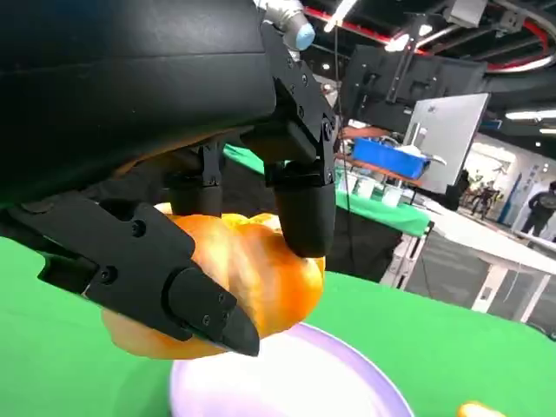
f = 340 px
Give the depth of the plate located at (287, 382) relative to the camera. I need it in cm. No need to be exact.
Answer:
The camera is 30 cm from the plate located at (287, 382).
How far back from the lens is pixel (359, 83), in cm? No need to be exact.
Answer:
About 270 cm from the camera.
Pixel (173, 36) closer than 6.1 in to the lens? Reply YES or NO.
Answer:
YES.
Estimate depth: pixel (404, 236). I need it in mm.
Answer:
Its depth is about 1067 mm.
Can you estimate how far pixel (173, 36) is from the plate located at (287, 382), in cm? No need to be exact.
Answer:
Straight line: 30 cm.
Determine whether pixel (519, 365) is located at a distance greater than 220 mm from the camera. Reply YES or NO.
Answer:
YES.
